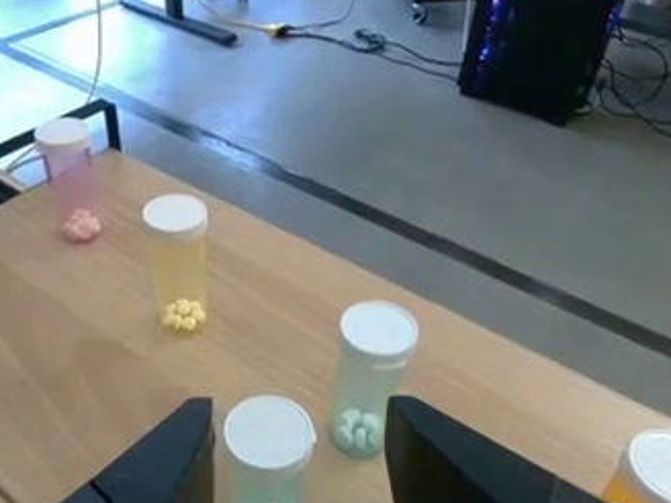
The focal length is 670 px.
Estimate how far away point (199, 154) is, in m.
2.279
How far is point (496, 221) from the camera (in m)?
2.019
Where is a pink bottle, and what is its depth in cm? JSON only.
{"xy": [64, 133], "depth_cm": 31.9}
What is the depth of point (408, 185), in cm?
215.4
